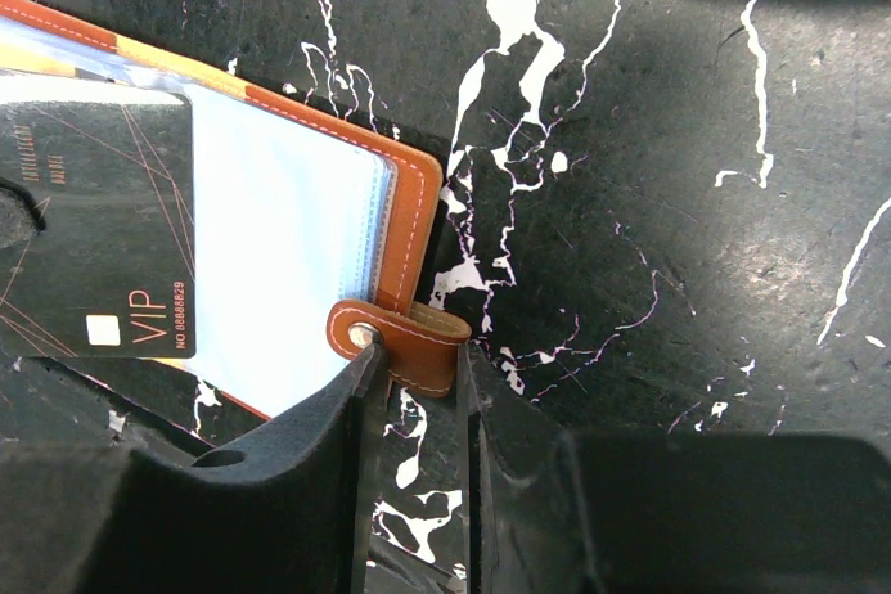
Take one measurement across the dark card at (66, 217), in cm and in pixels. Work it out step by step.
Real span ≈ 8.4 cm
Endpoints: (65, 77), (68, 356)
Span in pixels = √((68 − 65)² + (356 − 77)²) = 279 px
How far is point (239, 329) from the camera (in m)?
0.169
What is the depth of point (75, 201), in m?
0.153
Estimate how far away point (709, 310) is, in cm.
13.1
